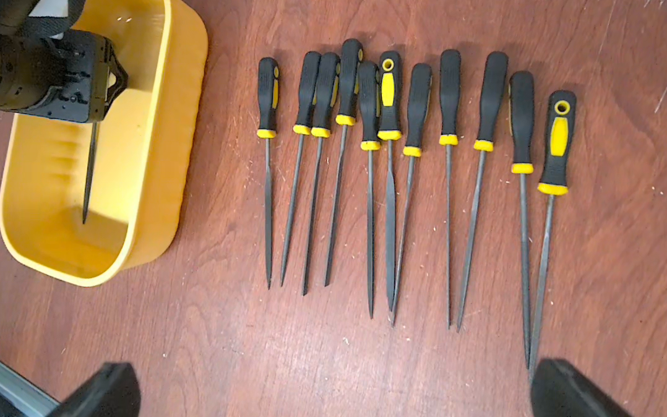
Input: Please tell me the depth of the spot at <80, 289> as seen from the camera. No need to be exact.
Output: 43 cm
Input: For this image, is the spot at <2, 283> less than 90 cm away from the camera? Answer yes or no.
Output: yes
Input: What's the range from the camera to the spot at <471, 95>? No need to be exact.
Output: 28 cm
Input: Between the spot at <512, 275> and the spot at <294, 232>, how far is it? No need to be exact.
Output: 16 cm
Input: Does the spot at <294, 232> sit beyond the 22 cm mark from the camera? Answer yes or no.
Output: yes
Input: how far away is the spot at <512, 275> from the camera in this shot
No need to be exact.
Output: 28 cm
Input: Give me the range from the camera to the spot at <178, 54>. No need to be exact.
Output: 32 cm
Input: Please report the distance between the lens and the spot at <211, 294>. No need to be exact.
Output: 37 cm
